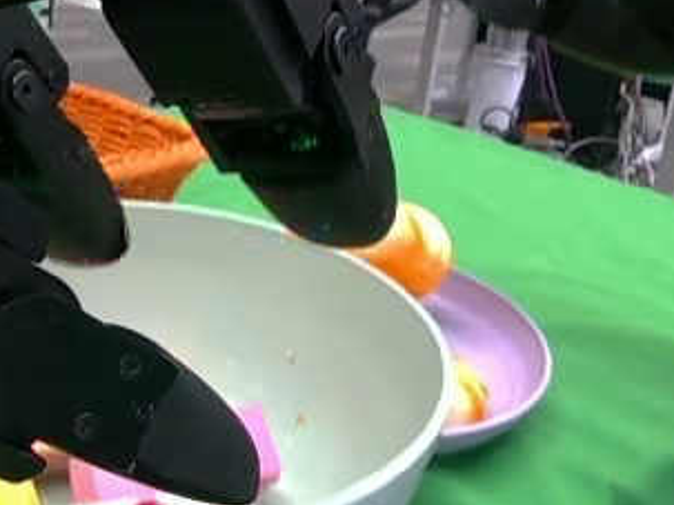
nearer the camera, the spot at pixel 517,283 or the spot at pixel 559,194 ... The spot at pixel 517,283
camera-to-spot at pixel 632,288 distance ... 60.6 centimetres
the spot at pixel 623,38 depth value ... 40.5 centimetres
